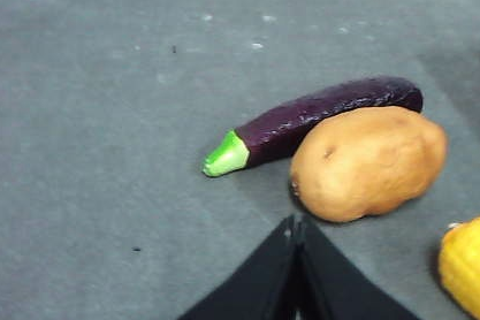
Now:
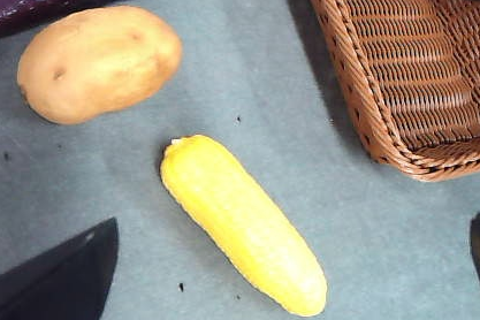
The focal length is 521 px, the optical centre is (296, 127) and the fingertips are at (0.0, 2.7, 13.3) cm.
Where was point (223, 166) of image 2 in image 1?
out of view
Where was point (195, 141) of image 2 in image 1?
out of view
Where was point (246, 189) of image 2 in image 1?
out of view
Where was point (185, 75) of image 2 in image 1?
[449, 190]
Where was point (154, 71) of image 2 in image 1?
[421, 155]
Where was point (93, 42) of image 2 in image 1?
[360, 123]
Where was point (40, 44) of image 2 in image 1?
[313, 133]
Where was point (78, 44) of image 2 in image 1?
[347, 125]
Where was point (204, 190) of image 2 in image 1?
out of view
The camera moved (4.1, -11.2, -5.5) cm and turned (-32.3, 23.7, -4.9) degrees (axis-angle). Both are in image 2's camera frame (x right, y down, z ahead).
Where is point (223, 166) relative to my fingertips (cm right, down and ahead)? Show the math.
Same point in image 1: out of view, so can't triangulate
Depth by eye: about 30.9 cm
Right of the camera = (x - centre x) * depth / focal length = (223 - 296) * 30.9 / 521 = -4.3 cm
Down from the camera = (y - centre y) * depth / focal length = (166 - 127) * 30.9 / 521 = 2.3 cm
From the fingertips = (right, down, depth) - fingertips = (-4.3, 2.3, 30.9) - (0.0, 2.7, 13.3) = (-4.3, -0.4, 17.6) cm
Between the fingers? no
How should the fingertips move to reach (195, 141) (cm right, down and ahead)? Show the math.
Same point in image 1: out of view, so can't triangulate
Depth by eye: about 31.3 cm
Right of the camera = (x - centre x) * depth / focal length = (195 - 296) * 31.3 / 521 = -6.1 cm
Down from the camera = (y - centre y) * depth / focal length = (141 - 127) * 31.3 / 521 = 0.8 cm
From the fingertips = (right, down, depth) - fingertips = (-6.1, 0.8, 31.3) - (0.0, 2.7, 13.3) = (-6.1, -1.9, 18.0) cm
Between the fingers? no
